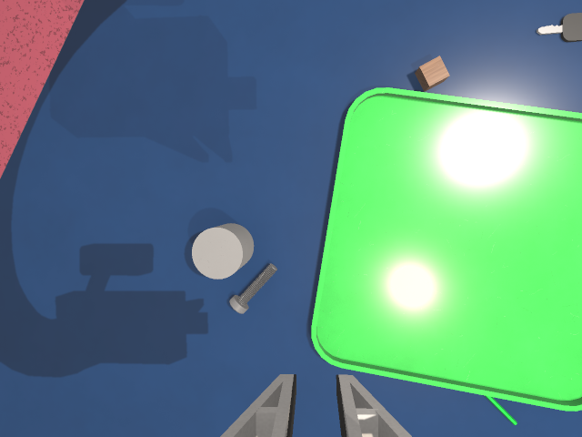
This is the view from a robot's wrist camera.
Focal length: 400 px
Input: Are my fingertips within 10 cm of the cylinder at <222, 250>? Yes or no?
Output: no
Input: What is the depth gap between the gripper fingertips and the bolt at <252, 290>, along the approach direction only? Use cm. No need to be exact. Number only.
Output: 26
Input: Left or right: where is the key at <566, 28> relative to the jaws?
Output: right
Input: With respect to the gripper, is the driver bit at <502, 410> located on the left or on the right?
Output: right
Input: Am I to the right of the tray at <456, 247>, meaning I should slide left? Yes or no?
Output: no
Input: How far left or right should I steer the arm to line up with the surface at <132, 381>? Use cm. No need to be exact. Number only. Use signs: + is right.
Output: -19
